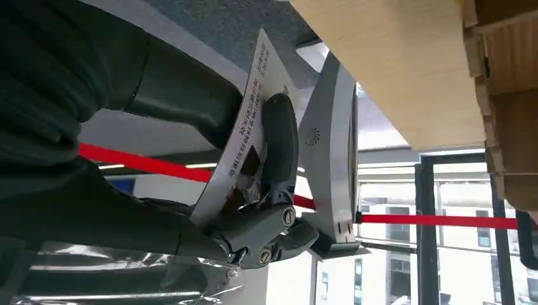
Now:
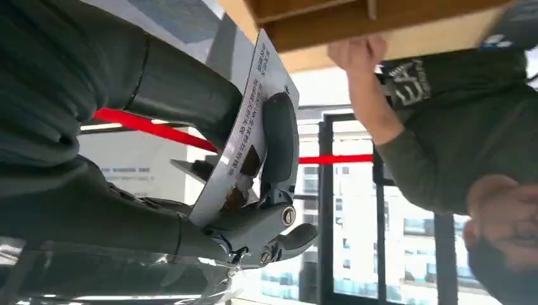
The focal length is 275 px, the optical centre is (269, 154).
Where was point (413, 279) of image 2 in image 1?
out of view
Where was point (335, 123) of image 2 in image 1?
[436, 165]
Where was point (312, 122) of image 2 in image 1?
[407, 164]
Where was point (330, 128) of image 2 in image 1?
[430, 169]
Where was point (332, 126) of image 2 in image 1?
[432, 168]
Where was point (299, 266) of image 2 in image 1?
out of view
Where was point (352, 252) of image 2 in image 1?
out of view
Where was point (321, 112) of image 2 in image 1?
[418, 154]
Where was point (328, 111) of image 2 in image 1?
[427, 152]
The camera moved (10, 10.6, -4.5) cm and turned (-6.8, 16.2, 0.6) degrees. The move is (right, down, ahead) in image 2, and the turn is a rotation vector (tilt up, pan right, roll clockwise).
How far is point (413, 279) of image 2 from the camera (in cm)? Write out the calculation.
In image 1: out of view, so can't triangulate
Depth by eye ≈ 297.5 cm
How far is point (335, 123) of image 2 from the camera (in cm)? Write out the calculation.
In image 1: (436, 165)
Lens distortion: small
Without the rotation = (436, 165) rotated by (6.8, -16.2, -0.6) degrees = (343, 132)
Disparity in y = 132 − 123 = 9 px, too small to triangulate
Depth by eye ≈ 347.2 cm
